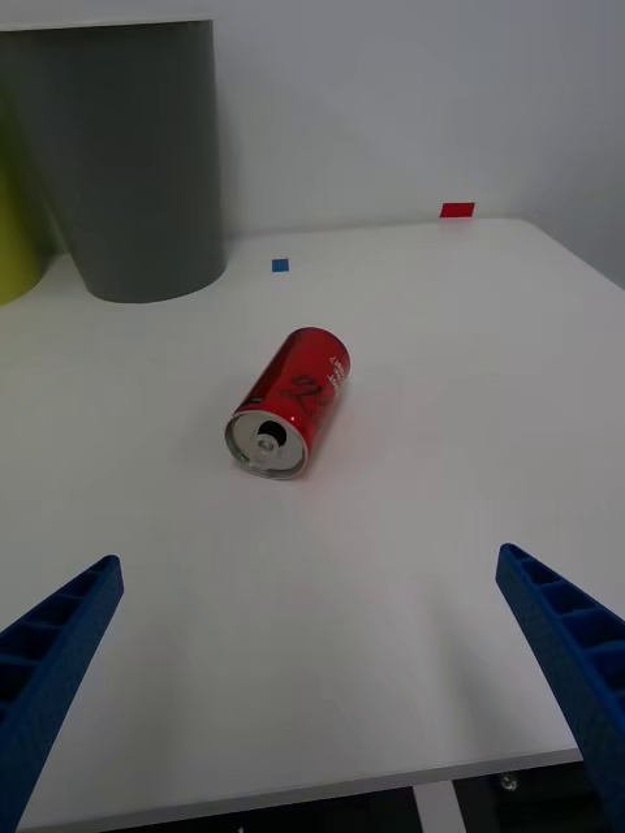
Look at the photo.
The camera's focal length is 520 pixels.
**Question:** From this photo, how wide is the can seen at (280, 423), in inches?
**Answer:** To fit around the can seen at (280, 423), the fingers should spread 1.9 inches.

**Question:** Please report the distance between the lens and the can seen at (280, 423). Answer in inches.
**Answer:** The can seen at (280, 423) appears at a camera distance of 11.5 inches.

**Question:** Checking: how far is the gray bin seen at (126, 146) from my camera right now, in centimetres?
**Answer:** Looking through the camera, the gray bin seen at (126, 146) is about 42.4 centimetres away.

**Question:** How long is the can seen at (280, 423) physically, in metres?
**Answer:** The actual length of the can seen at (280, 423) is close to 0.110 metres.

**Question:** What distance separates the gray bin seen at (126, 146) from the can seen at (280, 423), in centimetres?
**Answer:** Going straight from the gray bin seen at (126, 146) to the can seen at (280, 423) covers 29.9 centimetres.

